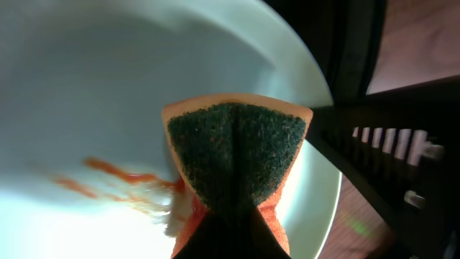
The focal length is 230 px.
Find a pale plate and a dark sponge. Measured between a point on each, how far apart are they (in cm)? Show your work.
Pale plate: at (104, 60), depth ≈ 10.0 cm
Dark sponge: at (237, 139), depth ≈ 7.6 cm
Gap in the image plane ≈ 6.6 cm
Depth gap = 10.0 − 7.6 = 2.4 cm
Distance = √(gap in the image plane² + depth gap²) = √(6.6² + 2.4²) = 7.0 cm
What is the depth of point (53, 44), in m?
0.093
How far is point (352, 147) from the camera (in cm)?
11.3
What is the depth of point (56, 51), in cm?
9.4
